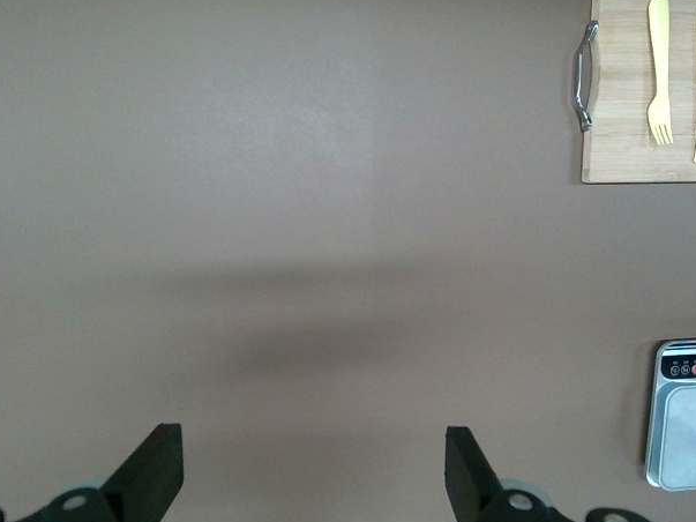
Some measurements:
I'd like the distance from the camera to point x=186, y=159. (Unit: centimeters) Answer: About 47.9 cm.
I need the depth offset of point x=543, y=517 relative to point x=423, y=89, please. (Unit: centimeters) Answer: Estimated -39.5 cm.
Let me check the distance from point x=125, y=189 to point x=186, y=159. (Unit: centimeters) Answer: Straight line: 7.3 cm.
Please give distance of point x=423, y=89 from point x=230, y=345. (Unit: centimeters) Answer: Somewhere around 36.1 cm.
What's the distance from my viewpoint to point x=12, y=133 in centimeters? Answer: 45.6 cm, roughly.
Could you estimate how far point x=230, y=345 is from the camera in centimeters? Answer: It's roughly 51.5 cm from the lens.
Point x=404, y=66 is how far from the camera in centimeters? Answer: 48.8 cm or so.
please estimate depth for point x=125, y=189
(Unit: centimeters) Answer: Looks like 47.6 cm.
